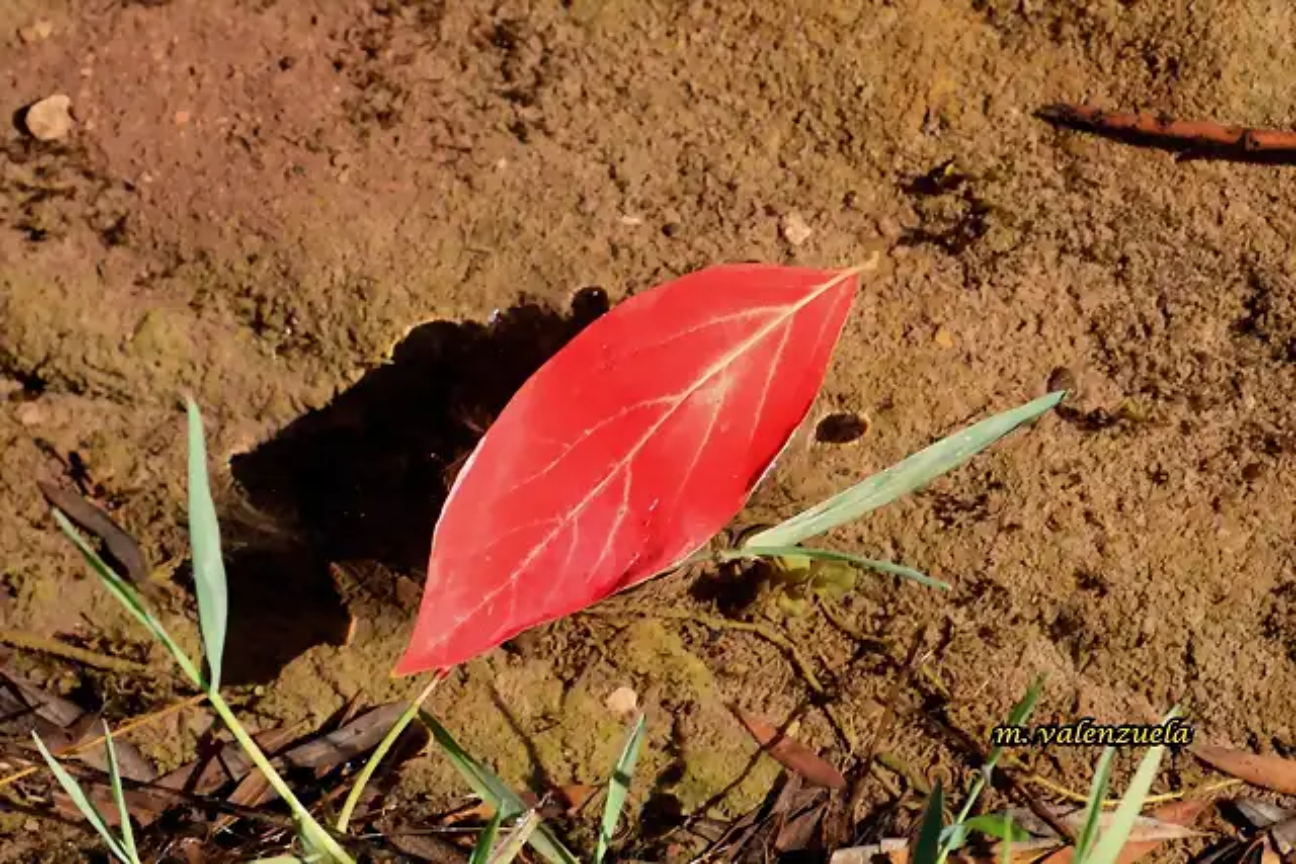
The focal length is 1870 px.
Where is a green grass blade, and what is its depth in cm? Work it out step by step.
Position in the image: (900, 476)
Opposite edges: (746, 545), (1062, 395)
Span in pixels = √((1062 - 746)² + (545 - 395)²) = 350 px
Actual span ≈ 5.4 cm
Distance from the camera = focal length × actual span / span in pixels = 1870 × 5.4 / 350 = 28.9 cm
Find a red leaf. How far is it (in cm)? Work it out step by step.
Position in the image: (626, 450)
Opposite edges: (395, 672), (861, 268)
Span in pixels = √((861 - 395)² + (672 - 268)²) = 617 px
Actual span ≈ 9.0 cm
Distance from the camera = focal length × actual span / span in pixels = 1870 × 9.0 / 617 = 27.3 cm
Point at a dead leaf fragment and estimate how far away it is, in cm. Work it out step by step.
Position in the image: (792, 753)
Opposite edges: (738, 715), (843, 788)
Span in pixels = √((843 - 738)² + (788 - 715)²) = 128 px
Actual span ≈ 2.2 cm
Distance from the camera = focal length × actual span / span in pixels = 1870 × 2.2 / 128 = 32.1 cm
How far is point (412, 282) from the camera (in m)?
0.316
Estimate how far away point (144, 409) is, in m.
0.323
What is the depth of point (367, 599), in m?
0.324
